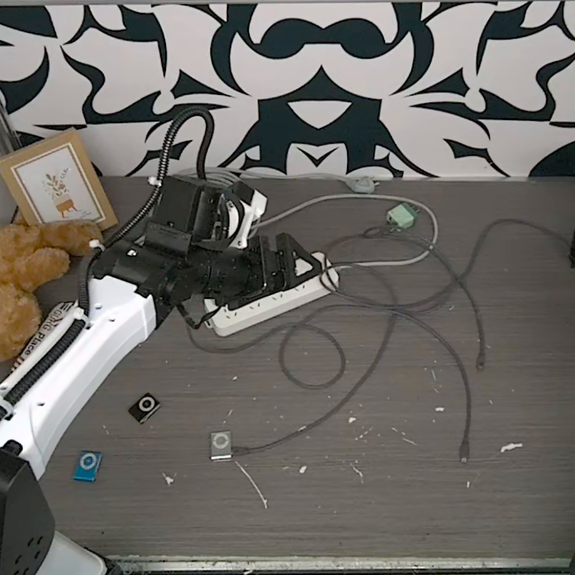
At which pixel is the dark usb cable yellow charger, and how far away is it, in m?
(399, 310), 1.030 m
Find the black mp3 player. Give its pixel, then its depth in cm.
(146, 406), 91.8 cm
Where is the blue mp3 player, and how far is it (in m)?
(88, 464), 0.867 m
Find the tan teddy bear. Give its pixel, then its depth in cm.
(19, 259), 98.8 cm
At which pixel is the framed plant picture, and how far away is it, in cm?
(53, 180), 107.0 cm
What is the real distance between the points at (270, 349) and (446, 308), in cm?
30.8
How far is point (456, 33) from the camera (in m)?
1.021
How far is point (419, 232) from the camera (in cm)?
115.4
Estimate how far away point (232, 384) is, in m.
0.955
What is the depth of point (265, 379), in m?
0.963
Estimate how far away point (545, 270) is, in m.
1.102
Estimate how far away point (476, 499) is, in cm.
85.2
